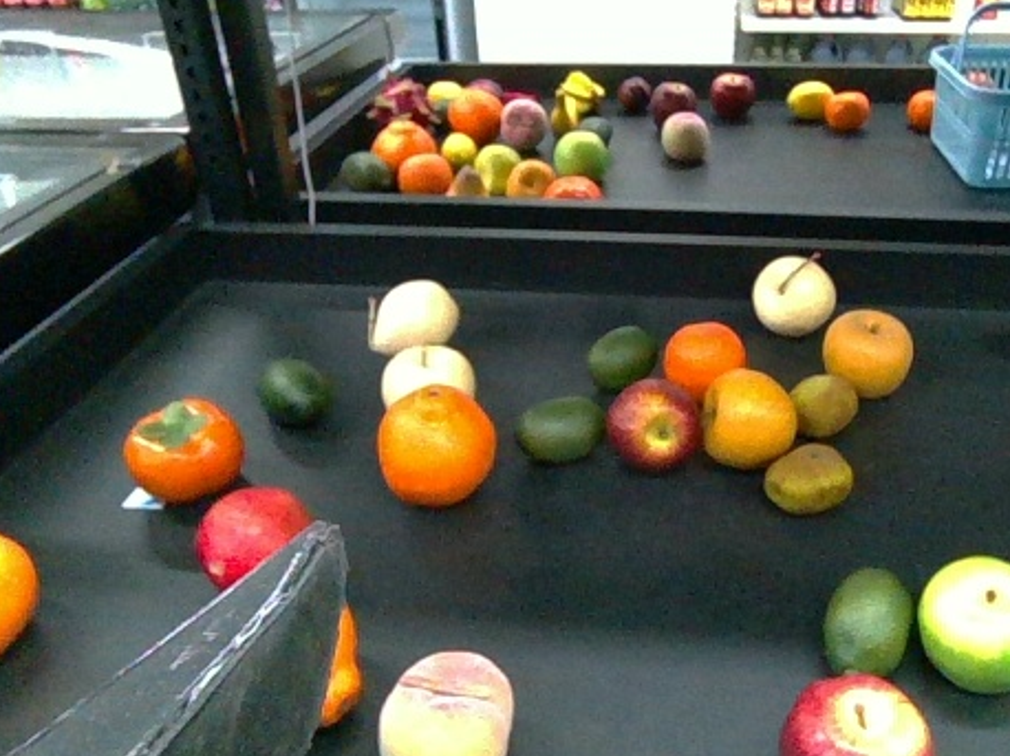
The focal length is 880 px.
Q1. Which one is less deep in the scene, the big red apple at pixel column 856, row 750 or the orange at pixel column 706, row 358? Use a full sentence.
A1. Of the big red apple at pixel column 856, row 750 and the orange at pixel column 706, row 358, the shallower in depth is the big red apple.

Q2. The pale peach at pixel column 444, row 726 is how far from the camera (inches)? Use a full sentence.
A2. The depth of the pale peach at pixel column 444, row 726 is 19.3 in.

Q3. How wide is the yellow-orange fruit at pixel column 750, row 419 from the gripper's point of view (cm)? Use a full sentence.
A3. Edge to edge, the yellow-orange fruit at pixel column 750, row 419 spans 8.2 cm.

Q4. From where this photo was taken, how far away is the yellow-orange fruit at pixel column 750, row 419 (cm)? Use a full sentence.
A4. The yellow-orange fruit at pixel column 750, row 419 lies at roughly 74.9 cm from the camera.

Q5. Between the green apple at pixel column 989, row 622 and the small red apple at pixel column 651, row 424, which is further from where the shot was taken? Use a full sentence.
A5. Ranking the small red apple at pixel column 651, row 424 and the green apple at pixel column 989, row 622 by depth, the farther comes out as the small red apple.

